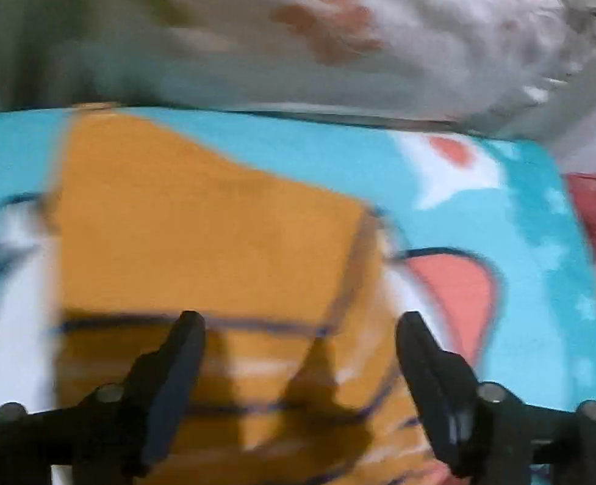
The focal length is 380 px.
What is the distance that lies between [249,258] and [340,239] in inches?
2.36

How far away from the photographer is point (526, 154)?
0.456 m

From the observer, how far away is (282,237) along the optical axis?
209 millimetres

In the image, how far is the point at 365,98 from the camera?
0.291 metres

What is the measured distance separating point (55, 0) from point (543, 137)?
24.10 inches

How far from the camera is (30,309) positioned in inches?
7.06

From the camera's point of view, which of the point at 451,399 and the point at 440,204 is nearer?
the point at 451,399

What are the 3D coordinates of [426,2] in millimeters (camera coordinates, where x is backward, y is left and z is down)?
(-204, -86, -158)

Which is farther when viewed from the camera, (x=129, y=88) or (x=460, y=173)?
(x=460, y=173)

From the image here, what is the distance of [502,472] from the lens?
5.1 cm

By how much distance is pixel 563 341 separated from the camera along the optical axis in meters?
0.346

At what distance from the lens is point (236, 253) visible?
19.4cm

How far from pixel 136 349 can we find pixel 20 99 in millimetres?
260

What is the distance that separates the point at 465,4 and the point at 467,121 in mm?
178

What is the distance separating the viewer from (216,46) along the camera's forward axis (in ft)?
0.699

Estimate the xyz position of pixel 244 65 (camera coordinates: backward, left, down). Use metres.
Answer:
(-0.234, 0.036, -0.119)

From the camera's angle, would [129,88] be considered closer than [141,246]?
No

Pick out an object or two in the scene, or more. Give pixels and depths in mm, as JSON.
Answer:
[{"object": "orange sweater", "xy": [209, 250], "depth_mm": 189}, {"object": "turquoise blanket", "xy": [538, 237], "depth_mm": 389}]
